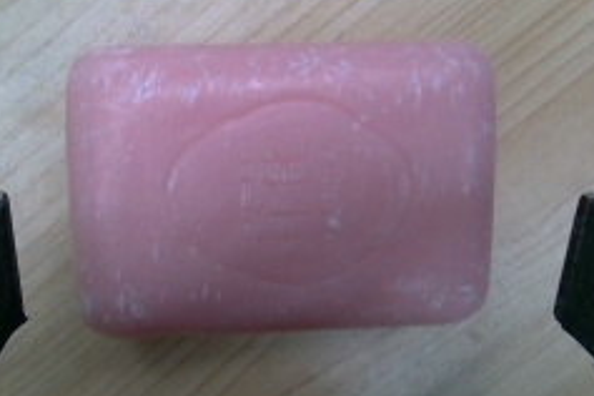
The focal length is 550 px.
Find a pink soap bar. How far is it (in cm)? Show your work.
Position in the image: (279, 166)
Edge pixels: (71, 191), (492, 187)
Apparent span = √((492 − 71)² + (191 − 187)²) = 421 px
Real span ≈ 7.4 cm
Distance from the camera = focal length × real span / apparent span = 550 × 7.4 / 421 = 9.7 cm
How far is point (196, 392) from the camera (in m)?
0.13
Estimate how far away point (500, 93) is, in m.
0.12
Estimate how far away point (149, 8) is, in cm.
11.7
